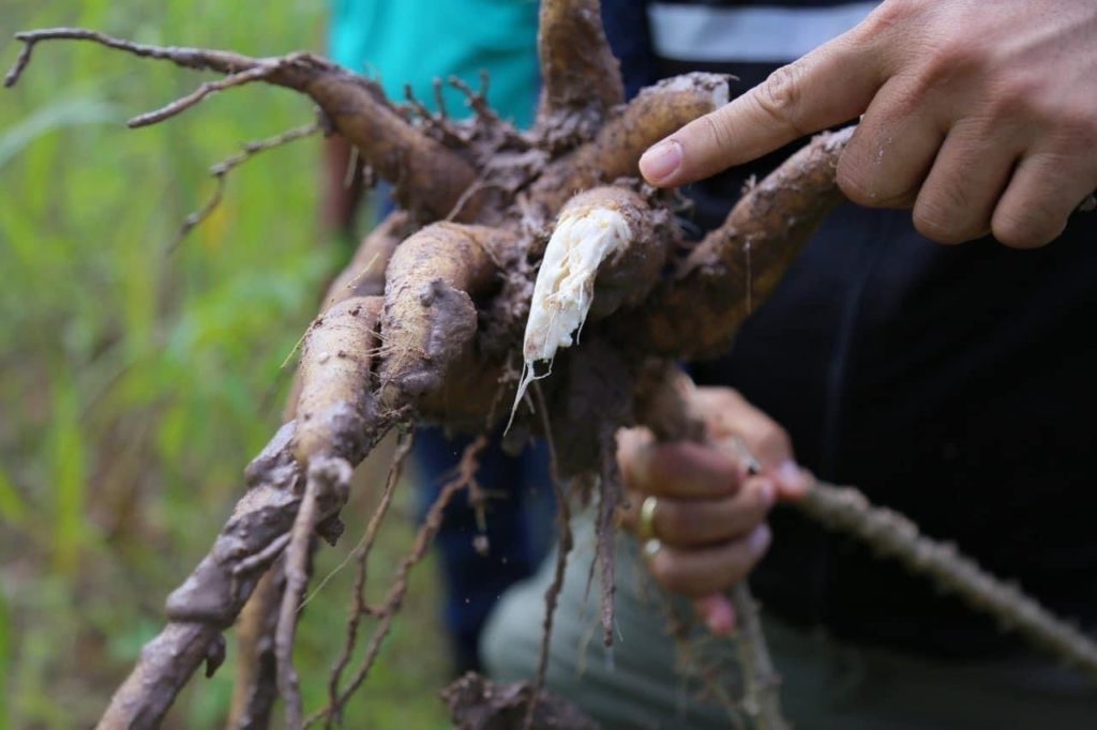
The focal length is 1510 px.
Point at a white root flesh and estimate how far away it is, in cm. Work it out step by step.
Pixel: (567, 285)
Opposite edges: (508, 425), (602, 207)
Apparent size = √((602 − 508)² + (425 − 207)²) = 237 px
Real size ≈ 8.5 cm
Depth = focal length × real size ÷ apparent size = 1510 × 8.5 ÷ 237 = 54.2 cm
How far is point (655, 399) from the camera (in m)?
0.736
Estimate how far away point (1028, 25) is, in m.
0.500
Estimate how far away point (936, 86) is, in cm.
50.9
